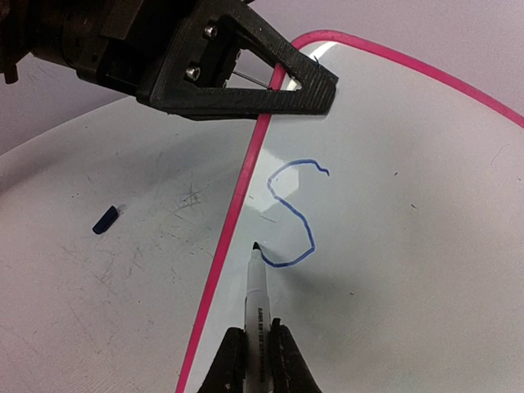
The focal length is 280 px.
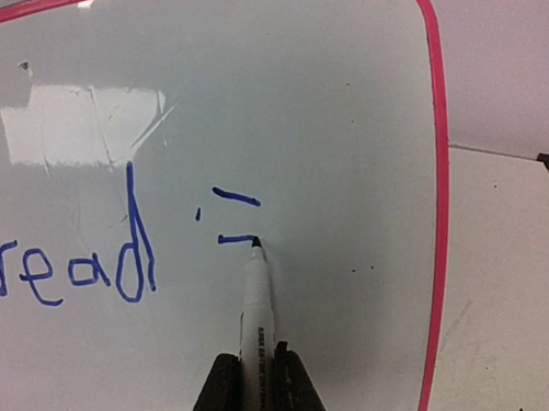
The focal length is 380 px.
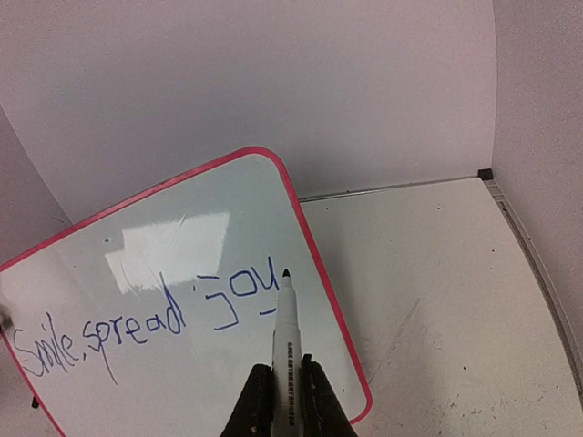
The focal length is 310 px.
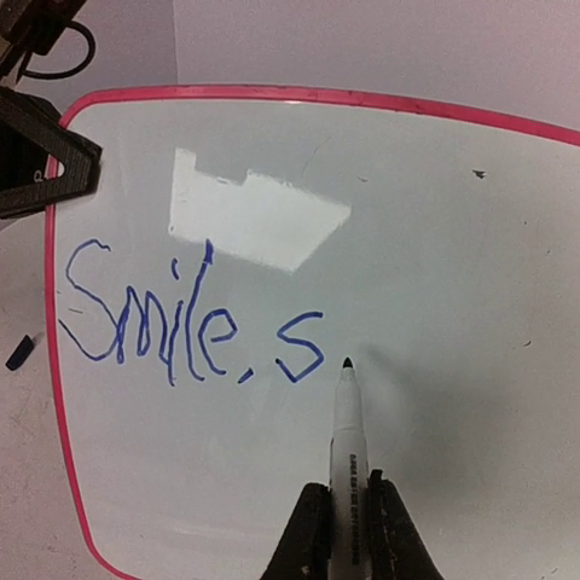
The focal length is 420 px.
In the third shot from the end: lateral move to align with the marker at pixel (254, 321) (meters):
0.002 left
